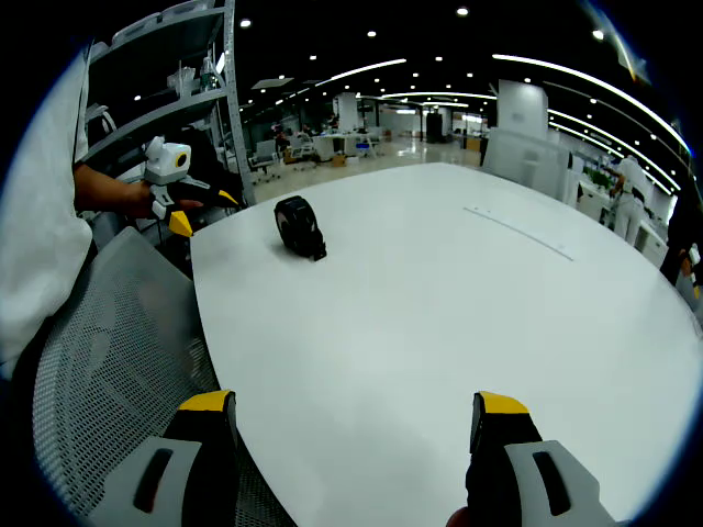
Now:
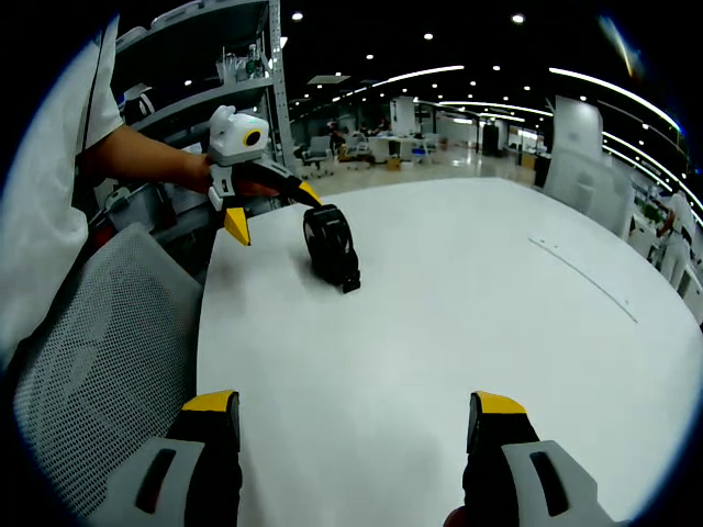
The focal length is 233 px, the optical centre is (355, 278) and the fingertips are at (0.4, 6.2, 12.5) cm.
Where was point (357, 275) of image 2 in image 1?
[323, 246]
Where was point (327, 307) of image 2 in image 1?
[301, 278]
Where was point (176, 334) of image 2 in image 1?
[177, 316]
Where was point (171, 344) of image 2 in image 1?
[175, 324]
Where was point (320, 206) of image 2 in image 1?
[286, 199]
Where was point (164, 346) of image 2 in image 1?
[168, 330]
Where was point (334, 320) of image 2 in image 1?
[308, 289]
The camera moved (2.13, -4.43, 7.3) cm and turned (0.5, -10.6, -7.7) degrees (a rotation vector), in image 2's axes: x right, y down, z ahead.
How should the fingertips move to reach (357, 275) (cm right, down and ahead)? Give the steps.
In image 1: (323, 246)
Lens distortion: small
Corrected for the turn = (323, 246) rotated by (-0.5, 10.6, 7.7) degrees = (371, 247)
Shift in y = 247 − 275 = -28 px
Pixels from centre = 247 − 278 = -31 px
Depth = (focal length × move down − pixels from centre × move ahead) / shift = (233 × (-4.43) − (-31) × 7.3) / (-28) = (-1032.19 − (-226.3)) / (-28) = -805.89 / (-28) = 28.8 cm
Right of the camera = (x − centre x) × depth / focal length = (357 − 355) × 28.8 / 233 = 0.2 cm
Down from the camera = (y − centre y) × depth / focal length = (275 − 278) × 28.8 / 233 = -0.4 cm
From the fingertips = (right, down, depth) − fingertips = (0.2, -0.4, 28.8) − (0.4, 6.2, 12.5) = (-0.2, -6.6, 16.3) cm
Is that point where the fingertips would close? no
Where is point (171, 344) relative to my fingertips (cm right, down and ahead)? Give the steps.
In image 1: (175, 324)
Lens distortion: too large to triangulate
Depth ≈ 20.9 cm
Right of the camera ≈ -22.3 cm
Down from the camera ≈ 8.0 cm
From the fingertips = (right, down, depth) − fingertips = (-22.3, 8.0, 20.9) − (0.4, 6.2, 12.5) = (-22.7, 1.8, 8.4) cm
Is that point where the fingertips would close? no
